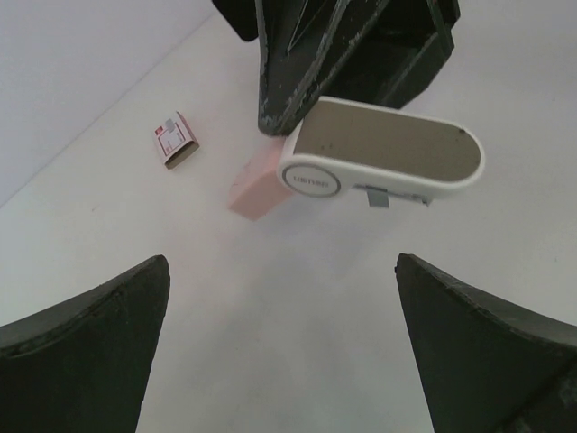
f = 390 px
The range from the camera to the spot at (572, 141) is 230 millimetres.
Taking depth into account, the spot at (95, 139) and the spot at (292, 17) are 446 millimetres apart.
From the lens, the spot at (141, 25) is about 522 millimetres away.
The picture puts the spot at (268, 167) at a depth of 144 millimetres.
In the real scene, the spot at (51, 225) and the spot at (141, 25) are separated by 289 millimetres, point to point.
